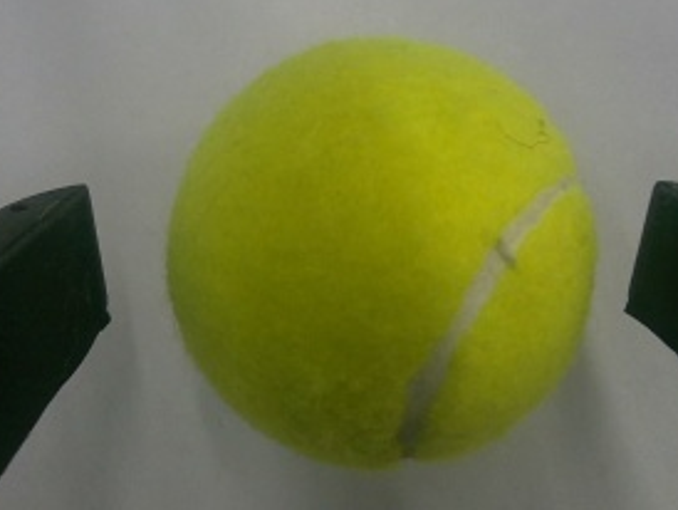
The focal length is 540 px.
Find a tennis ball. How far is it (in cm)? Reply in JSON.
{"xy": [382, 231], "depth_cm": 5.9}
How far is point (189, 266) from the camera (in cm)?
7.1
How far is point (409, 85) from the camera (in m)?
0.07
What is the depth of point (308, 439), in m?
0.07
